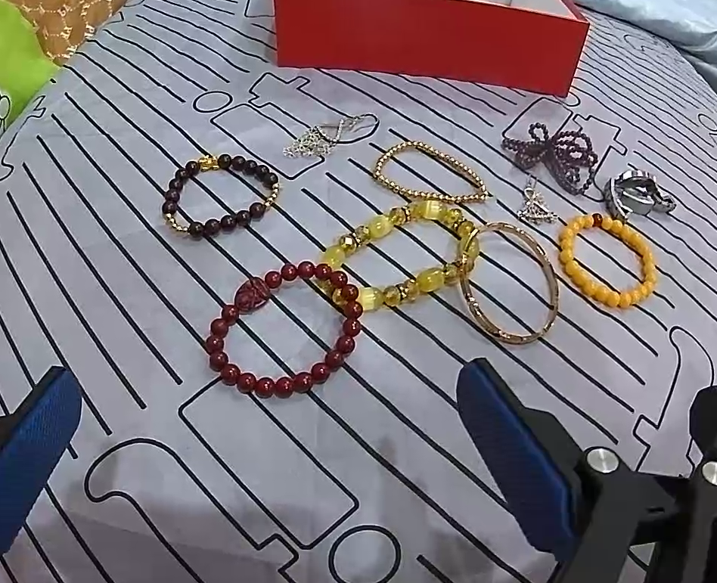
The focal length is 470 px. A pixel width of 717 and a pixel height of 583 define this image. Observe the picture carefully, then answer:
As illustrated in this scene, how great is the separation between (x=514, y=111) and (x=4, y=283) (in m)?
0.339

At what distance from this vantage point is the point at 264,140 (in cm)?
26.5

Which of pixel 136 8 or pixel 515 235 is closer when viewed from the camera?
pixel 515 235

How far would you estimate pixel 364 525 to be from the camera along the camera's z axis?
0.161 metres

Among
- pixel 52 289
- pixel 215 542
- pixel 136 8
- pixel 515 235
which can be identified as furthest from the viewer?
pixel 136 8

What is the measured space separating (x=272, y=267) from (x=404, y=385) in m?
0.083

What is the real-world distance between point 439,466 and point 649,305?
150 mm

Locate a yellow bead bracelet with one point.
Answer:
(396, 261)

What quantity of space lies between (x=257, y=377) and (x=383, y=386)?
5.2 centimetres

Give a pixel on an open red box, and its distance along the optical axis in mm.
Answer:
(427, 38), 286 mm

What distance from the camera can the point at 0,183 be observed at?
0.227m

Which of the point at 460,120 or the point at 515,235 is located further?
the point at 460,120

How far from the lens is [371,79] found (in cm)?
30.6

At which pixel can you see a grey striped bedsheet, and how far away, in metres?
(340,495), 0.166 metres

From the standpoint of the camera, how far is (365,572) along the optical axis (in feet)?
0.495

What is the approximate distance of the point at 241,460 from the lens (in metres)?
0.169

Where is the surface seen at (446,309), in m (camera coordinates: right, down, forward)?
(0.041, 0.009, 0.216)

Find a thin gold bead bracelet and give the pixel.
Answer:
(431,177)

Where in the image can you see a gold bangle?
(510, 292)

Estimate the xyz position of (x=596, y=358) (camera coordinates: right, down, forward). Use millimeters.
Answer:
(118, 35, 207)

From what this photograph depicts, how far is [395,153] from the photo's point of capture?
0.267 meters

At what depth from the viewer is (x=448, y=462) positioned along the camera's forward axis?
0.579ft

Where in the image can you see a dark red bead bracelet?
[286, 328]
